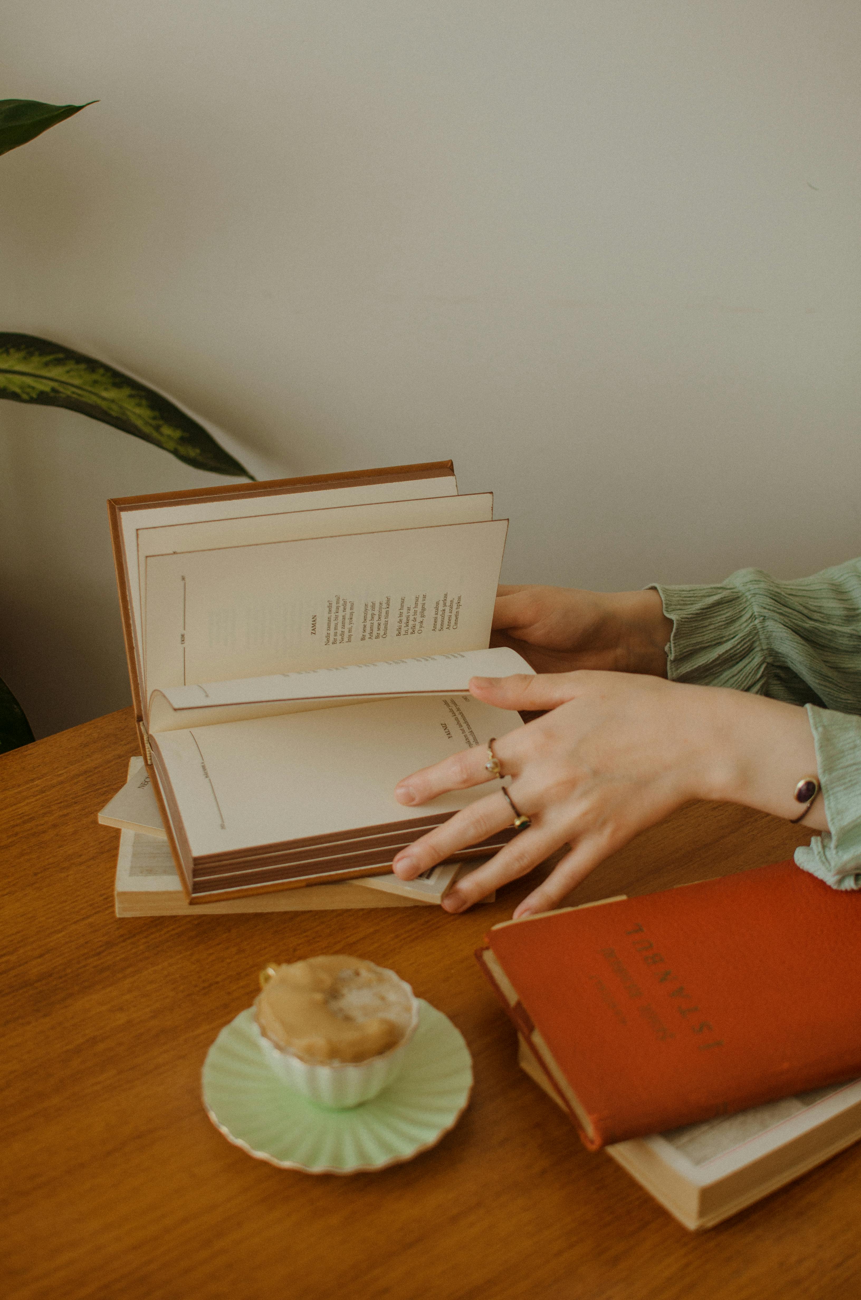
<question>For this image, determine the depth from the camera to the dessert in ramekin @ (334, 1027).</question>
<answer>0.547 m.</answer>
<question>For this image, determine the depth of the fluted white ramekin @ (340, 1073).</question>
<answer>0.537 m.</answer>
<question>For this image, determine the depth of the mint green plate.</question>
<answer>0.555 m.</answer>
